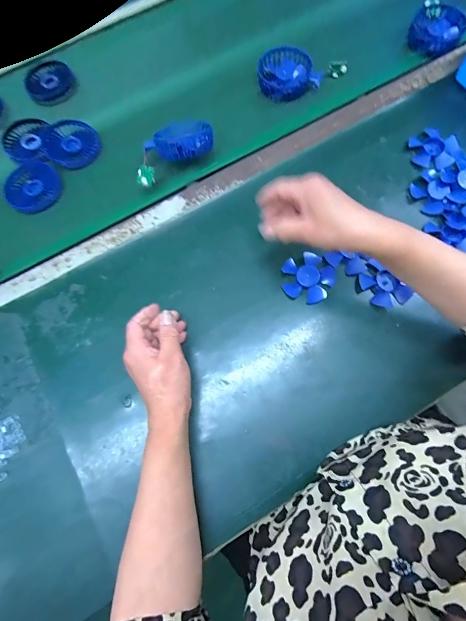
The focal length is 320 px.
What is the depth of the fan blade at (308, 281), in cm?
44.0
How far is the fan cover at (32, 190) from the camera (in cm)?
50.6
